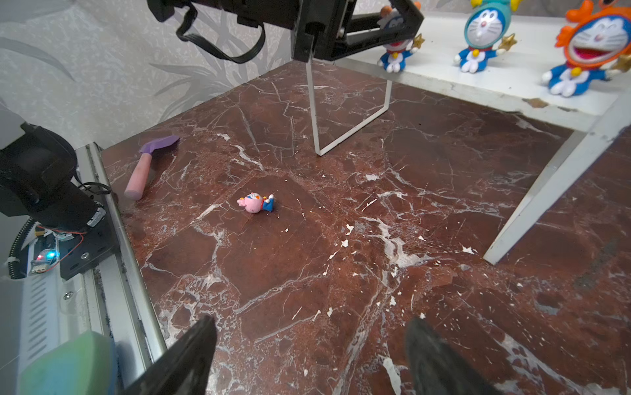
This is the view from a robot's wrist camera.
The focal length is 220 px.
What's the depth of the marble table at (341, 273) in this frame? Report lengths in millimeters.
264
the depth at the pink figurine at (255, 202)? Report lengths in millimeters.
325
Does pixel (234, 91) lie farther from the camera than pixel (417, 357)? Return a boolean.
true
